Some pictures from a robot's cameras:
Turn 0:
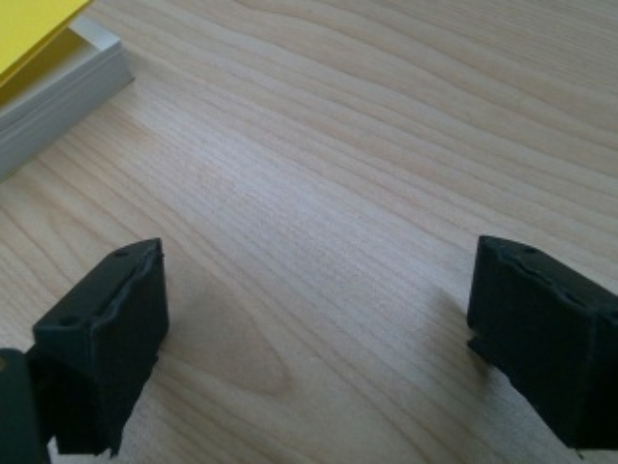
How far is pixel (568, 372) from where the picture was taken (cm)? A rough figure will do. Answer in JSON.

{"estimate_cm": 7}

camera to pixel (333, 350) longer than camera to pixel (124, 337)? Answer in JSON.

{"estimate": true}

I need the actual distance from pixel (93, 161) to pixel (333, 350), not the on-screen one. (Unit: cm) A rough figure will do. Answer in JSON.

{"estimate_cm": 9}

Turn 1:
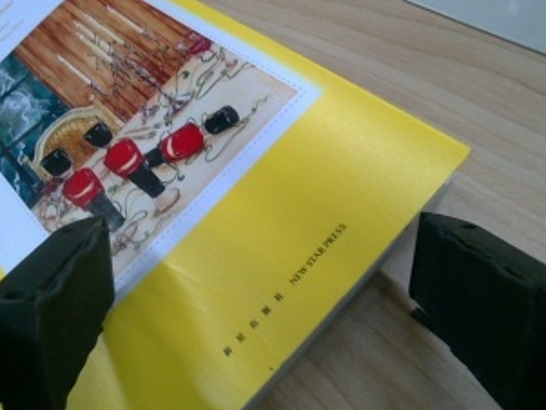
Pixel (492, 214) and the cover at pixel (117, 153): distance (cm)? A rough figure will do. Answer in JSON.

{"estimate_cm": 11}

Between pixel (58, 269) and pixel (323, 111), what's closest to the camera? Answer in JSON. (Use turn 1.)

{"estimate": "pixel (58, 269)"}

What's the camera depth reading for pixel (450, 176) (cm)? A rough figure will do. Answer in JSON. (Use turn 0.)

{"estimate_cm": 13}

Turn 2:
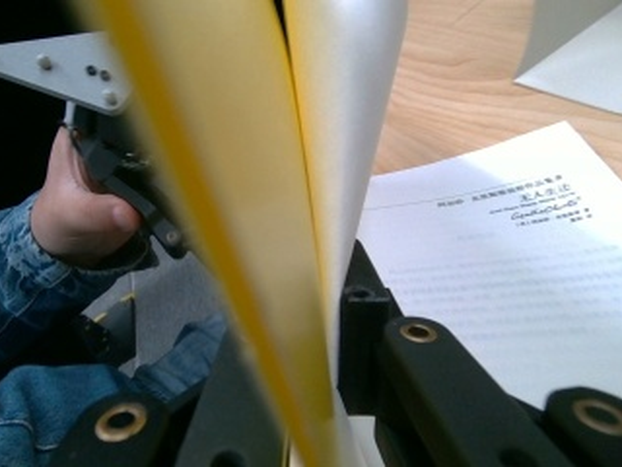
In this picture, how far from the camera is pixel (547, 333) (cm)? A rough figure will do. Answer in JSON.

{"estimate_cm": 19}

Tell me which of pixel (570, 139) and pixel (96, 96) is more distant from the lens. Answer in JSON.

{"estimate": "pixel (570, 139)"}

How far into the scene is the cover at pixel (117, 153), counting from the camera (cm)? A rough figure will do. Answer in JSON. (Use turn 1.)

{"estimate_cm": 12}

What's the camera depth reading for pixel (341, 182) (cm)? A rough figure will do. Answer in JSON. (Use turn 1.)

{"estimate_cm": 10}

